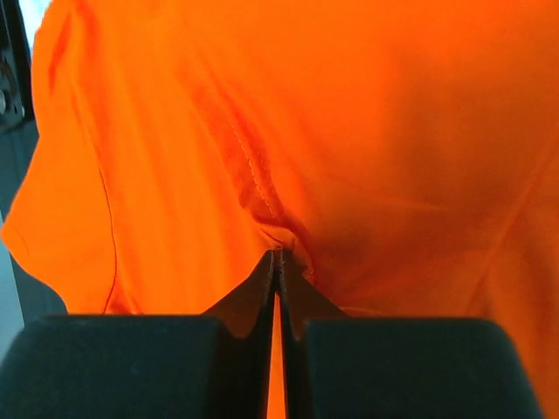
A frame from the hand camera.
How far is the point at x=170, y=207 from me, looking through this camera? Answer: Approximately 193 millimeters.
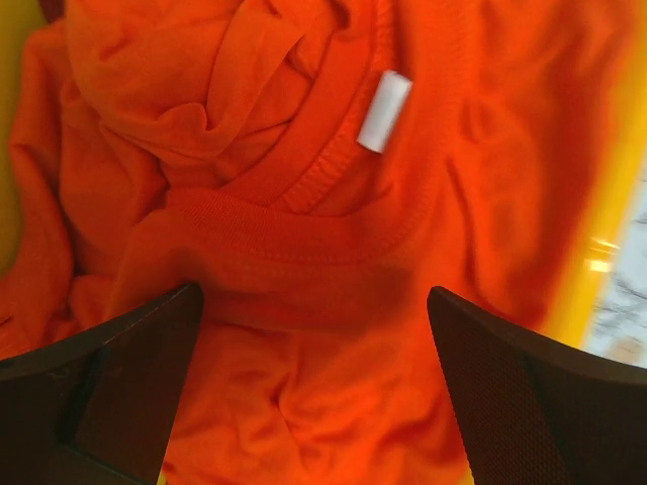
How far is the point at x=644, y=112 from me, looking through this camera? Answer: Approximately 140 millimeters.
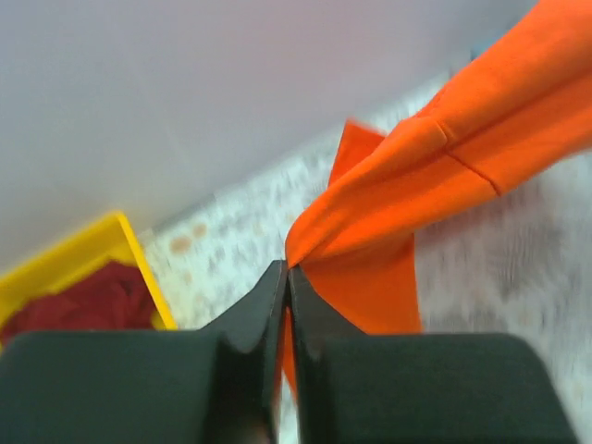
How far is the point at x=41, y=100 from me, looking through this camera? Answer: Approximately 439 millimeters.
